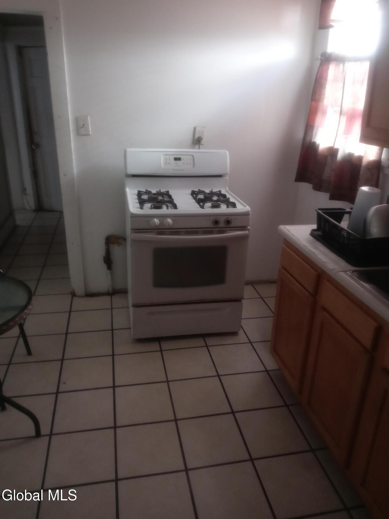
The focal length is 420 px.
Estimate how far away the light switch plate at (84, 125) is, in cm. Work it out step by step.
Endpoints: (83, 115), (83, 136)
Real size ≈ 14.3 cm
Size in the image = 136 - 115 = 21 px
Distance from the camera = focal length * real size / size in the image = 420 * 14.3 / 21 = 286.0 cm
